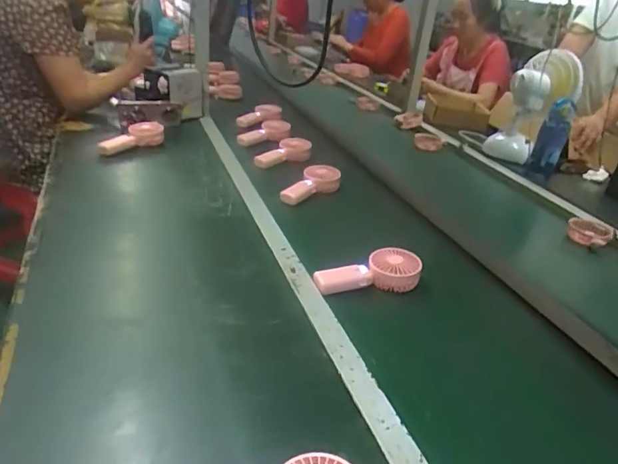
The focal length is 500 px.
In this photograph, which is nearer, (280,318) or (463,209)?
(280,318)

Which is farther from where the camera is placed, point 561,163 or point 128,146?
point 561,163

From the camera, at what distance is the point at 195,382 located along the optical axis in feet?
2.029

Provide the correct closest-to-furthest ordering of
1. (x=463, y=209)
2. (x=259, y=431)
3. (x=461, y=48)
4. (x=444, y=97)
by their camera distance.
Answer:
(x=259, y=431) < (x=463, y=209) < (x=444, y=97) < (x=461, y=48)

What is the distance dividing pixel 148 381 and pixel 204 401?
0.252 feet

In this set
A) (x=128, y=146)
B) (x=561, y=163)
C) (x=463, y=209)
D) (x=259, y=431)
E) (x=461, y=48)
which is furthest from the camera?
(x=461, y=48)

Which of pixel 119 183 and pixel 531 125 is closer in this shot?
pixel 119 183

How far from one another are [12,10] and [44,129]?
319 mm

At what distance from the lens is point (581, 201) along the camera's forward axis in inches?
57.63

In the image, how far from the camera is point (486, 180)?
4.524 ft

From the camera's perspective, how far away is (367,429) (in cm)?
56.1

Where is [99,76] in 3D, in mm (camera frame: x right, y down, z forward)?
(-735, -546, 1743)

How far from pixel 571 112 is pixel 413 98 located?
28.27 inches

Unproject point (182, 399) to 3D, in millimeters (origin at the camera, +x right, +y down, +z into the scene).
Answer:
(-154, 204, 606)

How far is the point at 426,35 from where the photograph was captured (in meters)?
1.656

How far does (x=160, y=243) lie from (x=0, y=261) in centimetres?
107.4

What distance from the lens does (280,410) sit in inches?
23.43

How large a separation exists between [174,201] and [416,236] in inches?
20.09

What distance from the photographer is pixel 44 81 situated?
1468 millimetres

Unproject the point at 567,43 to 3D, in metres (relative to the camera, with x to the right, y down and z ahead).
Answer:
(0.899, -0.655, 1.728)

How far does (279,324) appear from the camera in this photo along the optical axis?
697 mm

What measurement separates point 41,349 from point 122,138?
730 mm

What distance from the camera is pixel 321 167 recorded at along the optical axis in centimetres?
117.2
